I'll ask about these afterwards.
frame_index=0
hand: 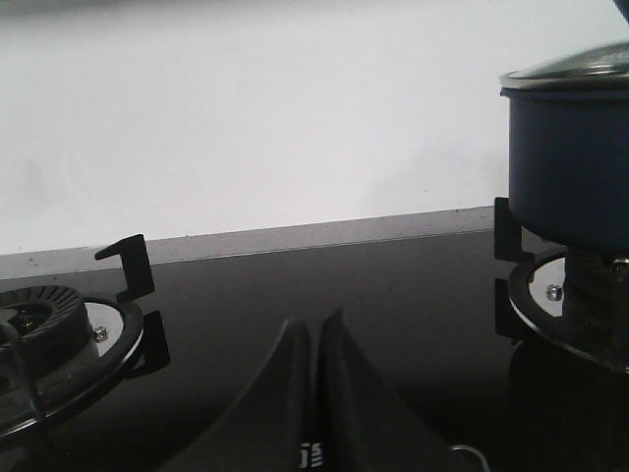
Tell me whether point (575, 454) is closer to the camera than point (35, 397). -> yes
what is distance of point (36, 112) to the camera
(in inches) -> 20.9 inches
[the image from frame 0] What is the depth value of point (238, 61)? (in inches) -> 20.3 inches
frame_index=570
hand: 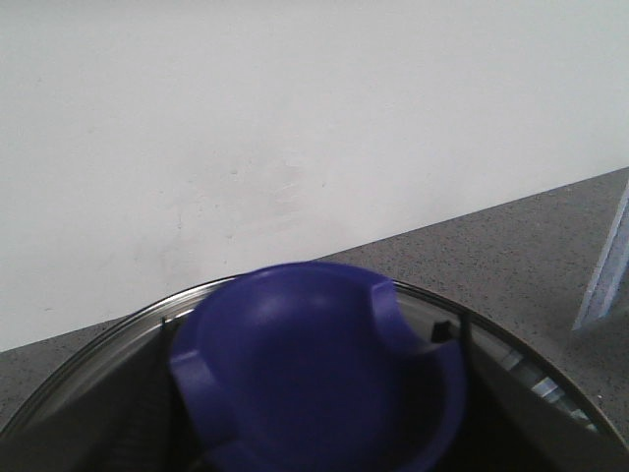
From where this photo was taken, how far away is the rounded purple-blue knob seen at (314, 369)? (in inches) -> 4.3 inches
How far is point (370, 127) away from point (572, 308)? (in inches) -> 8.7 inches
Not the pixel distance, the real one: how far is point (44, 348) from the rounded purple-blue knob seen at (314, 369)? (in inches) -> 12.2 inches
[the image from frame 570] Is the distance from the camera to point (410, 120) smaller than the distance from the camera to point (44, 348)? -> no
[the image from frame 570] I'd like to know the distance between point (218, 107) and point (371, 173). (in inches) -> 6.0 inches
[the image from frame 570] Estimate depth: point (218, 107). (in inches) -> 13.3 inches
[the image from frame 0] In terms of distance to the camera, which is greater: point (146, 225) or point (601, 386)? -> point (146, 225)
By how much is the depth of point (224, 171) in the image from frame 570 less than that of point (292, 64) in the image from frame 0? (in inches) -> 6.1 inches
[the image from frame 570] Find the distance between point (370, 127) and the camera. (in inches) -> 15.8 inches
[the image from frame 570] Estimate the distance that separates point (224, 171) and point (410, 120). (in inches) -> 6.6 inches
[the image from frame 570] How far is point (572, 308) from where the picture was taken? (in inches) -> 15.7 inches
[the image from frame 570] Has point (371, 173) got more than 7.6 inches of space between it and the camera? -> yes
